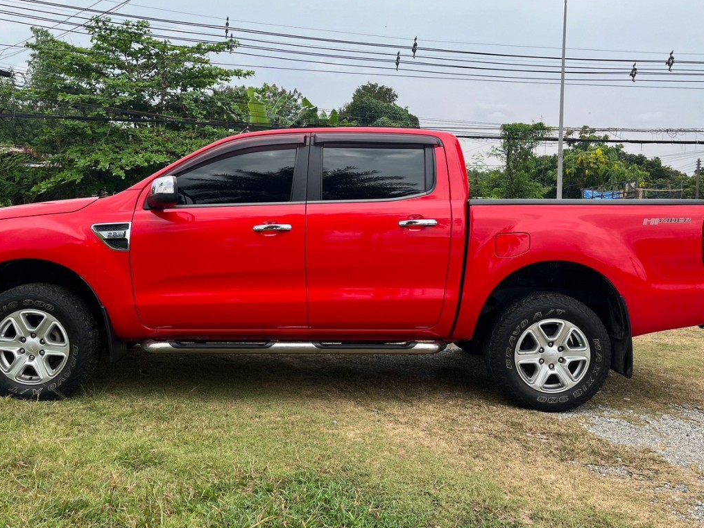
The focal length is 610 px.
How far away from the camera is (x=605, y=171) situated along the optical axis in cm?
5017

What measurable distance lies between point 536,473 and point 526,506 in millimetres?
386

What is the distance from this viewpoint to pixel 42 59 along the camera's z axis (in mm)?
26255

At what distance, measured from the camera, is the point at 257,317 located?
3.93m

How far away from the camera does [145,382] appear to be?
4400 millimetres

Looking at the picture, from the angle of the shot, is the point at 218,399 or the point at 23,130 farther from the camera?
the point at 23,130

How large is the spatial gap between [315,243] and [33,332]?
1938mm

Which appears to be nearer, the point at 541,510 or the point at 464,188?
the point at 541,510

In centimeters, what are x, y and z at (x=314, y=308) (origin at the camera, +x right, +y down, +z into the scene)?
(-24, 29, 393)

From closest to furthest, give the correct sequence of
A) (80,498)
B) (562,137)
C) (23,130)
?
(80,498) → (562,137) → (23,130)

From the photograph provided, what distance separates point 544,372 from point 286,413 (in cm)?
169

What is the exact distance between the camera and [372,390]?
175 inches

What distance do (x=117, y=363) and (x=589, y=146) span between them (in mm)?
56096

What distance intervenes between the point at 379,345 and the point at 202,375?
4.98 ft

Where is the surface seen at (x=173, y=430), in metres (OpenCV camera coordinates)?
(-1.00, 0.93, 3.37)

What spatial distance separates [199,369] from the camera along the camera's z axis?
4.85 meters

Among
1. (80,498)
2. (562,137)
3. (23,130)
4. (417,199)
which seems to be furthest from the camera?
(23,130)

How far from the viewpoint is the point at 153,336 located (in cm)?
399

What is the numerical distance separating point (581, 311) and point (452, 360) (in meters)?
1.73

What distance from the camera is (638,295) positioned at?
13.1ft

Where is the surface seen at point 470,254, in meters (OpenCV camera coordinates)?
(0.76, -0.06, 3.94)

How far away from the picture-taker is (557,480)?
2.96 m

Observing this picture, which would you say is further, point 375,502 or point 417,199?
point 417,199
